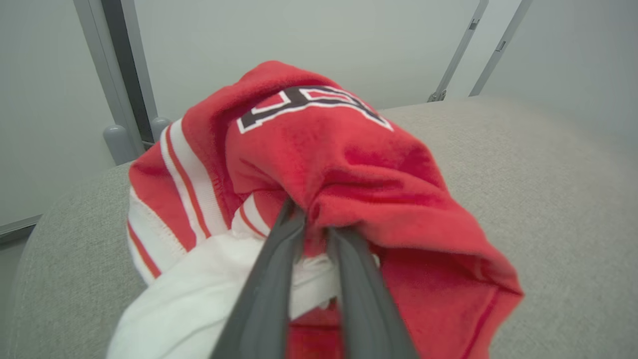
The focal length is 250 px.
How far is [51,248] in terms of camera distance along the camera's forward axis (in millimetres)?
169

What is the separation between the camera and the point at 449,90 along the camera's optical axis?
102.1 cm

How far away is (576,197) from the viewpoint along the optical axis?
26.8 cm

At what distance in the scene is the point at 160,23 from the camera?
393 millimetres

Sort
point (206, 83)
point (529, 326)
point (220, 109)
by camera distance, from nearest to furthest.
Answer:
point (220, 109), point (529, 326), point (206, 83)

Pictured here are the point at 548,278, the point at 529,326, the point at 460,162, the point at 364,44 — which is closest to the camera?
the point at 529,326

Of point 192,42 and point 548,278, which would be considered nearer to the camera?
point 548,278

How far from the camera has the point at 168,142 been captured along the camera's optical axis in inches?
4.65

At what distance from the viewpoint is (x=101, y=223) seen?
0.18 metres

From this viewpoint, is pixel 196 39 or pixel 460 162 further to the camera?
pixel 196 39

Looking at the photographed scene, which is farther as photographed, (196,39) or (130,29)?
(196,39)

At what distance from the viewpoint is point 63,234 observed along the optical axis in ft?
0.58

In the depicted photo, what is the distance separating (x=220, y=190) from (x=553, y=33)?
3.448 ft

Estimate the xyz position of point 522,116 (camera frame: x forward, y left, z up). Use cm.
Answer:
(47.2, -41.5, 12.4)

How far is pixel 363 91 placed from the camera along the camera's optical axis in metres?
0.78

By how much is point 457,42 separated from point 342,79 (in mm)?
554

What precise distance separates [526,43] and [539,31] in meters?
0.05

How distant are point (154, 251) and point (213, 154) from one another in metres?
0.05

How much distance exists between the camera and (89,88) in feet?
1.28

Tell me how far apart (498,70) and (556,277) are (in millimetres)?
931

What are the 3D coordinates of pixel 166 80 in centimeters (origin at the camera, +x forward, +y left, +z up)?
(45.4, 28.4, 18.5)

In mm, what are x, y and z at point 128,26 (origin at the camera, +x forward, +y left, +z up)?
(373, 299, 242)

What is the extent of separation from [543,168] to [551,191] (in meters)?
0.06
